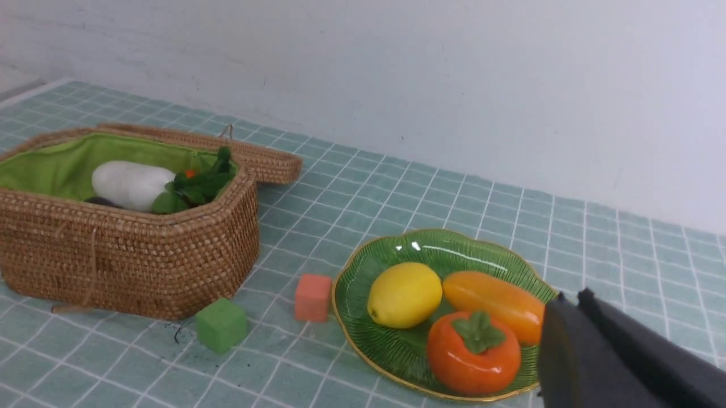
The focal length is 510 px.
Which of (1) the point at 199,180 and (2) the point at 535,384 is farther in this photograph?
(1) the point at 199,180

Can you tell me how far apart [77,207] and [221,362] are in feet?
0.666

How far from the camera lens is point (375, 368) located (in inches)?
18.68

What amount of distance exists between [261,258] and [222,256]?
0.114 metres

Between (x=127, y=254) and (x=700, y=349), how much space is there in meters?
0.621

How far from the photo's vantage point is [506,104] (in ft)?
2.624

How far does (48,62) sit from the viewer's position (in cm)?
109.0

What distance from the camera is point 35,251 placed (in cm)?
51.8

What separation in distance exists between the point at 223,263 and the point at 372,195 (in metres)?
0.307

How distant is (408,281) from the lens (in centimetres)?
54.2

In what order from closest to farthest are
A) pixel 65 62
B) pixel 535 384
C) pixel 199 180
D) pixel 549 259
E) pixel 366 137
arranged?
pixel 535 384 → pixel 199 180 → pixel 549 259 → pixel 366 137 → pixel 65 62

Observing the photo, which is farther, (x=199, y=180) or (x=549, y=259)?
(x=549, y=259)

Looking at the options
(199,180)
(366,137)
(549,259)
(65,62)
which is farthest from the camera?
(65,62)

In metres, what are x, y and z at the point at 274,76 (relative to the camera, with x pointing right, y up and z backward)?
(-0.177, 0.244, -0.915)

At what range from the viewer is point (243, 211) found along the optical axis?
0.564 m

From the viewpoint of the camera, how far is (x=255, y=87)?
37.08 inches

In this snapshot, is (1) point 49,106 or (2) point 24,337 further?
(1) point 49,106

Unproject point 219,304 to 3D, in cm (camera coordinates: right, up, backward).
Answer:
(-15.9, -9.4, -53.0)

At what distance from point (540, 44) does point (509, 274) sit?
347mm

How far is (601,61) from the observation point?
72.2 cm

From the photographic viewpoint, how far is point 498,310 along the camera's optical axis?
1.738 feet

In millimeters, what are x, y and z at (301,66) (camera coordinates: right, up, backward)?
(-125, 254, -887)

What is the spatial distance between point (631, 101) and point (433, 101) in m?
0.290
